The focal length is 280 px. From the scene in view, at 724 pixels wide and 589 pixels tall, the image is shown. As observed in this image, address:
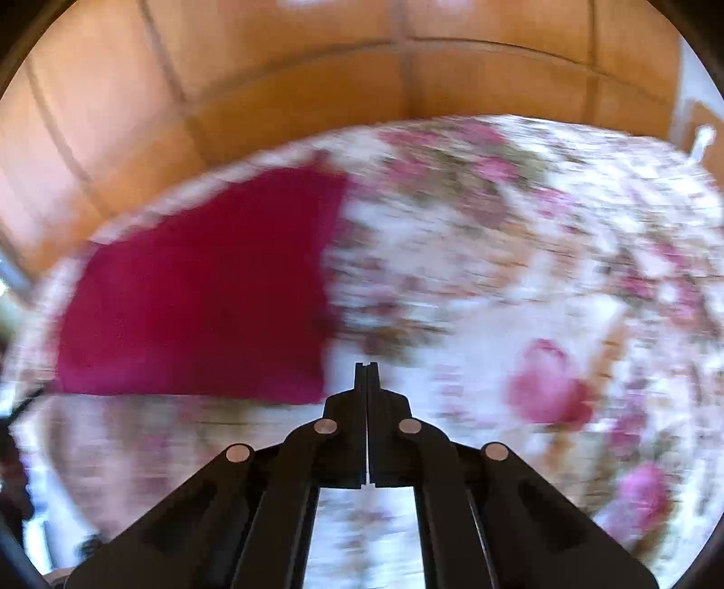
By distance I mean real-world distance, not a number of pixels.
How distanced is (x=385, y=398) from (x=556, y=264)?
0.588ft

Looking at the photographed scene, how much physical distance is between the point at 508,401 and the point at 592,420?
6.1 cm

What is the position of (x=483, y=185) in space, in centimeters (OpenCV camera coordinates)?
(12.0, -11.8, 24.6)

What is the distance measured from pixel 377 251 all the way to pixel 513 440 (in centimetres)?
16.4

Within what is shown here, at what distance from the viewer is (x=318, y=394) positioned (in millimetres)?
156

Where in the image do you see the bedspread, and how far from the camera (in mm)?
[521, 272], 183 mm

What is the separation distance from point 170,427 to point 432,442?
0.19 m

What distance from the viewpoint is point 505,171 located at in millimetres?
254

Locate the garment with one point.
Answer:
[204, 290]

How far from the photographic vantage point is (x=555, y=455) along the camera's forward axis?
112 millimetres

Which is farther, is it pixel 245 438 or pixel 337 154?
pixel 337 154

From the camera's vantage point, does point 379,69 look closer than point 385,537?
No

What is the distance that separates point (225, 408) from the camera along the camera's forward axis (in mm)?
162

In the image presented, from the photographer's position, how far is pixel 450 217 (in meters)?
0.23

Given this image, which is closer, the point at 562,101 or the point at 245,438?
the point at 245,438

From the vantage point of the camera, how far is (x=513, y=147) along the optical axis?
27.5 cm

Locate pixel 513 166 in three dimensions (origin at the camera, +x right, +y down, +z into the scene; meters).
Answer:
(0.168, -0.153, 0.256)

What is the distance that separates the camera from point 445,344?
0.16 meters

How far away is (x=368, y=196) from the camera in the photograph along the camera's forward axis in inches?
10.13
